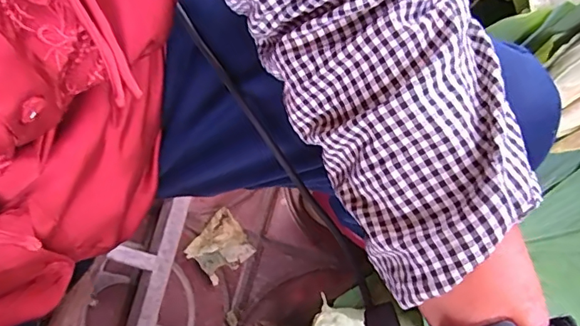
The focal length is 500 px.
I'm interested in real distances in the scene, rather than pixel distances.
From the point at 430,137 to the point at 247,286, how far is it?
20.92 inches

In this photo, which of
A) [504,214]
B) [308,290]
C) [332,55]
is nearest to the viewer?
[504,214]

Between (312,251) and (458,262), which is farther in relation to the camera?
(312,251)

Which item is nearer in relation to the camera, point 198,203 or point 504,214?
point 504,214

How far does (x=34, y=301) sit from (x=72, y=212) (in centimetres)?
6.9

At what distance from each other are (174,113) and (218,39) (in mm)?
60

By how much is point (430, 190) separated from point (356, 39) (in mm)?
79

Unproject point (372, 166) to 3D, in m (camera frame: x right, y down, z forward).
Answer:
(0.040, 0.002, 0.242)

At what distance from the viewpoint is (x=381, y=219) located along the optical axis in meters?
0.248

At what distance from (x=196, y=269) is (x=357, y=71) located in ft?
1.751

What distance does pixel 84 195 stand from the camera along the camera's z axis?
30.3cm

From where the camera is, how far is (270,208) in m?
0.745

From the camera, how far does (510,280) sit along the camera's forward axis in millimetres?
223

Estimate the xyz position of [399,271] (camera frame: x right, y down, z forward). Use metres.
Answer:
(0.054, 0.053, 0.244)

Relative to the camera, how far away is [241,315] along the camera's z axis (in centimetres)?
69.6

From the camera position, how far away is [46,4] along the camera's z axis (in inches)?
8.30

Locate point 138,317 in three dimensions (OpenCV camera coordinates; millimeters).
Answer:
(-200, 204, 659)

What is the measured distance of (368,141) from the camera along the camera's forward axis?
0.241 m

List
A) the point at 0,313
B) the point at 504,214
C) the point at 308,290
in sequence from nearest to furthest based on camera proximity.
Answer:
the point at 504,214 < the point at 0,313 < the point at 308,290

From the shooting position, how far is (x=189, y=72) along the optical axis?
336 mm

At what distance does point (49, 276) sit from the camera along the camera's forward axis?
0.329 m

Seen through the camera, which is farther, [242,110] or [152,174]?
[152,174]

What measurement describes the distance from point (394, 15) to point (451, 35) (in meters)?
0.028
